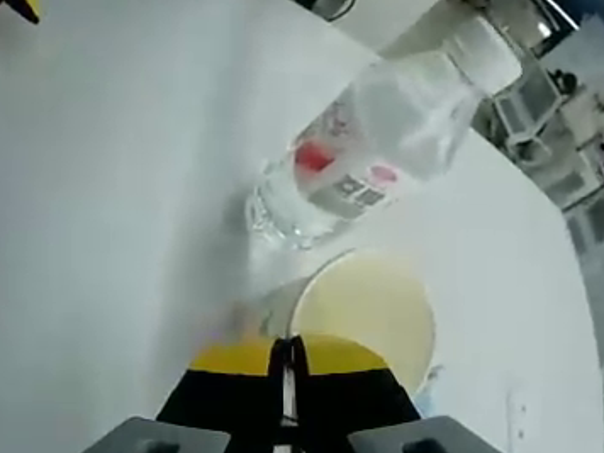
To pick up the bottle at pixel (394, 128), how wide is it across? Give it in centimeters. approx. 5.7 cm
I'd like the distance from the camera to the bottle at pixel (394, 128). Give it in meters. approx. 0.148 m
